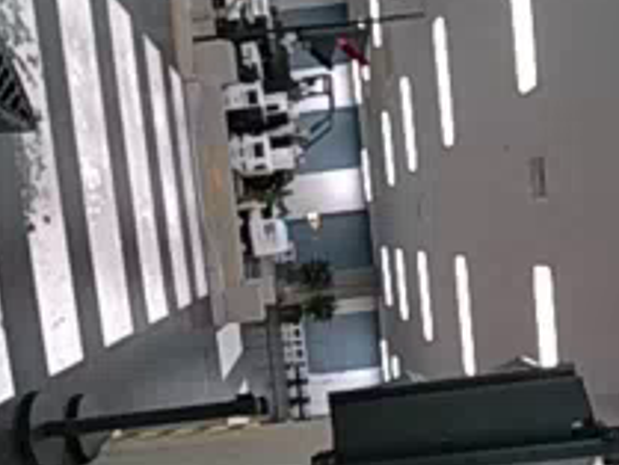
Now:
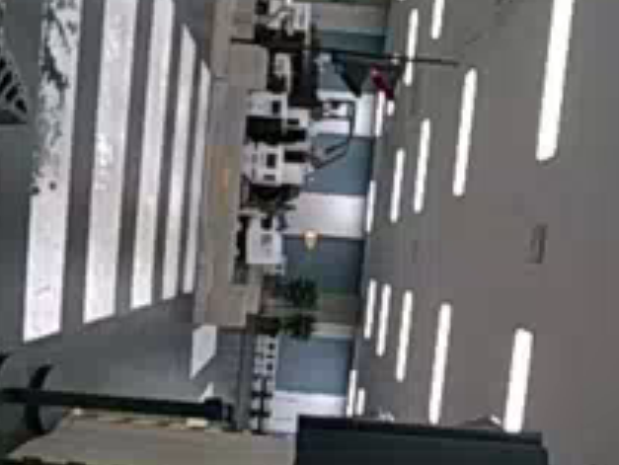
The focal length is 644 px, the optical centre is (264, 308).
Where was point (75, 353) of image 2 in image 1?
[103, 378]
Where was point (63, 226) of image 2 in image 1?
[65, 256]
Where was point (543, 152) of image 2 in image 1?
[525, 84]
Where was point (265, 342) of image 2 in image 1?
[289, 329]
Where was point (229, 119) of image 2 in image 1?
[208, 118]
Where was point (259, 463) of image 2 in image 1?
[300, 448]
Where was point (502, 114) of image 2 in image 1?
[476, 55]
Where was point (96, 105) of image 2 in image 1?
[73, 131]
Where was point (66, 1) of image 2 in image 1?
[22, 36]
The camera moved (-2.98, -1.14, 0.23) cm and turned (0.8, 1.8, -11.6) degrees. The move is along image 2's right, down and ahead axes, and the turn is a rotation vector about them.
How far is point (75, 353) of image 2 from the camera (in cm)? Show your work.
In image 1: (103, 378)
Lens distortion: small
With the camera's turn undone = (103, 378) rotated by (-0.8, -1.8, 11.6) degrees = (69, 351)
Disparity in x = 69 - 75 = -6 px, too small to triangulate
Depth by eye ≈ 333.8 cm
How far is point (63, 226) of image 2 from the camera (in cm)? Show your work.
In image 1: (65, 256)
Lens distortion: small
With the camera's turn undone = (65, 256) rotated by (-0.8, -1.8, 11.6) degrees = (57, 223)
Disparity in x = 57 - 63 = -6 px, too small to triangulate
Depth by eye ≈ 299.4 cm
